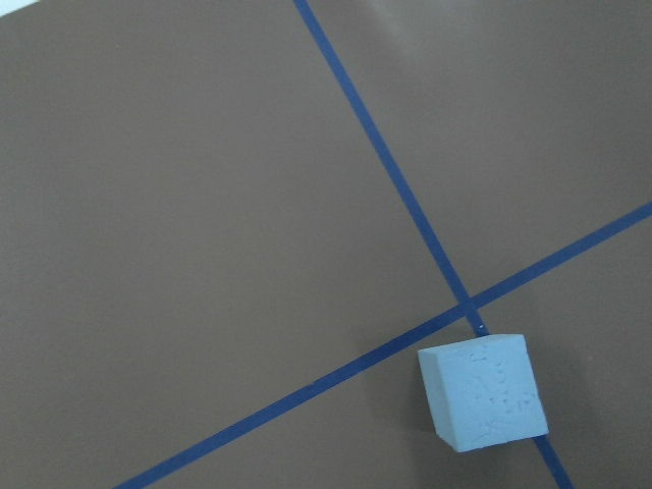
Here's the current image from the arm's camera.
- Point (404, 107) — depth?
(1) 5.4 centimeters
(2) 19.1 centimeters
(3) 36.0 centimeters
(4) 10.2 centimeters
- 3
- Next, the distance between point (18, 192) and point (277, 242).
(1) 19.6 centimeters
(2) 74.4 centimeters
(3) 38.2 centimeters
(4) 10.1 centimeters
- 1
- Tell me the distance between point (14, 169) and point (453, 99).
(1) 48.3 centimeters
(2) 33.4 centimeters
(3) 100.9 centimeters
(4) 69.8 centimeters
- 2
- What is the distance between the camera and point (14, 169)?
(1) 54.8 centimeters
(2) 85.3 centimeters
(3) 35.2 centimeters
- 3
- Find the depth of point (453, 99).
(1) 18.9 centimeters
(2) 36.1 centimeters
(3) 9.9 centimeters
- 2
- Determine whether point (18, 192) is positioned at a distance of less than 20 centimeters from the camera.
(1) No
(2) Yes
- 1
- In this picture, how far from the camera is point (276, 101)?
(1) 66.4 centimeters
(2) 36.0 centimeters
- 2
